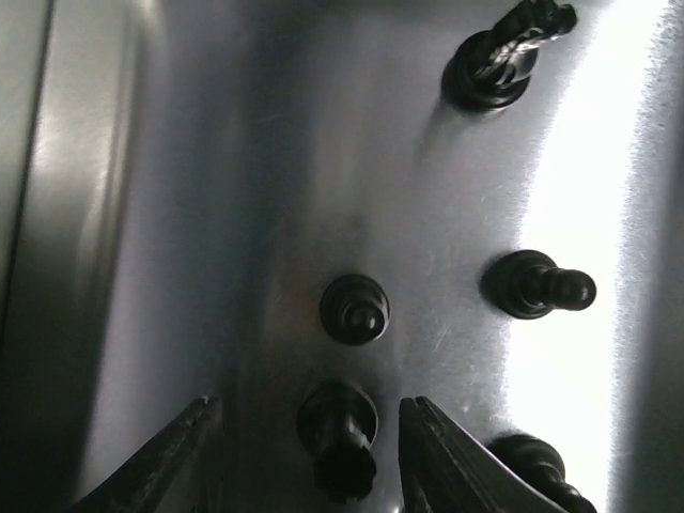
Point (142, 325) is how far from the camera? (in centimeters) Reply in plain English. Point (142, 325) appears at a camera distance of 10.4 centimeters.
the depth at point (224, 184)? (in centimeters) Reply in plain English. Point (224, 184) sits 10.7 centimeters from the camera.
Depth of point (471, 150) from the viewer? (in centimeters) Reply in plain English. Seen from the camera, point (471, 150) lies at a depth of 11.2 centimeters.
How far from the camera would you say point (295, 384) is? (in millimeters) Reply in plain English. The camera is separated from point (295, 384) by 106 millimeters.
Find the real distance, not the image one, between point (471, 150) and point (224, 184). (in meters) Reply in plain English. Going straight from point (471, 150) to point (224, 184) covers 0.059 meters.
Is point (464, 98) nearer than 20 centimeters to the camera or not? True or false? true
